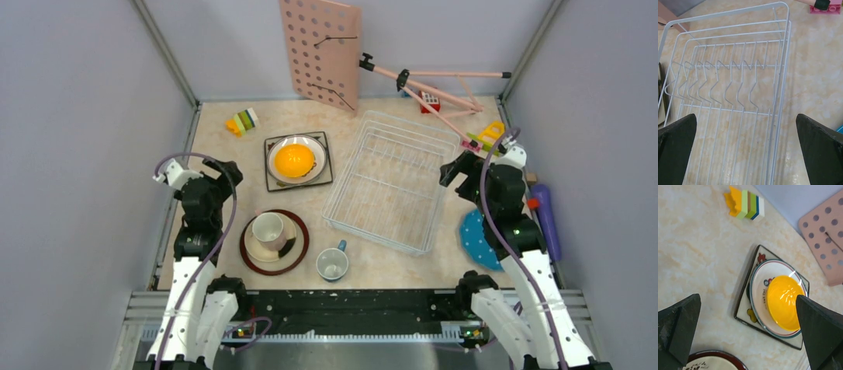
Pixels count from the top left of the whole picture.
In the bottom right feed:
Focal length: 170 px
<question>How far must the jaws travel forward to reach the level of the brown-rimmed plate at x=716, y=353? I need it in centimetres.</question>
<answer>0.6</answer>
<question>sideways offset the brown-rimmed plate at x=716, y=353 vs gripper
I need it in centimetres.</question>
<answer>5.5 to the left</answer>
